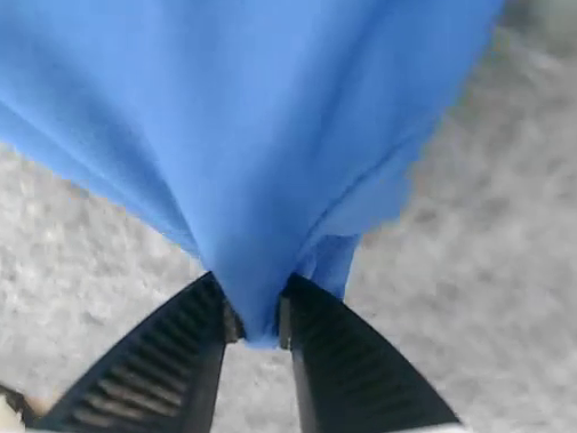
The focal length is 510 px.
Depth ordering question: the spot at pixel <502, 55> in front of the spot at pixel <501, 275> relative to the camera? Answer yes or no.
Yes.
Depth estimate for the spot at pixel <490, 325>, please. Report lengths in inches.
Around 5.9 inches.
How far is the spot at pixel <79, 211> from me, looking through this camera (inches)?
Around 6.2 inches.
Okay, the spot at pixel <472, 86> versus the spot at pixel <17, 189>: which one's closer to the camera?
The spot at pixel <472, 86>.
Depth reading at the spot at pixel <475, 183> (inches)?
Around 4.7 inches.
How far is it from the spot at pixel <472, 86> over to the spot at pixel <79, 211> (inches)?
Around 4.6 inches.
